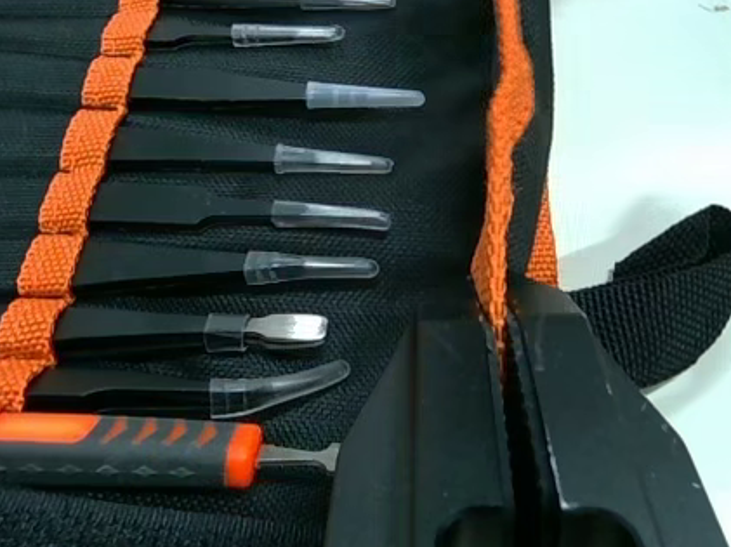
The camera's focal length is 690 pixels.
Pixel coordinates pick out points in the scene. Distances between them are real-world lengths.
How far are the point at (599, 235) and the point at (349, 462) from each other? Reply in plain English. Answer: The point at (599, 235) and the point at (349, 462) sit about 93 millimetres from each other.
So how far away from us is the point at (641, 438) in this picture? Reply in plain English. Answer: Relative to the camera, the point at (641, 438) sits at a depth of 63 millimetres.
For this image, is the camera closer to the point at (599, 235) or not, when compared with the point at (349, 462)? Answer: No.
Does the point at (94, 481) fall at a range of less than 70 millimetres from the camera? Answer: No.
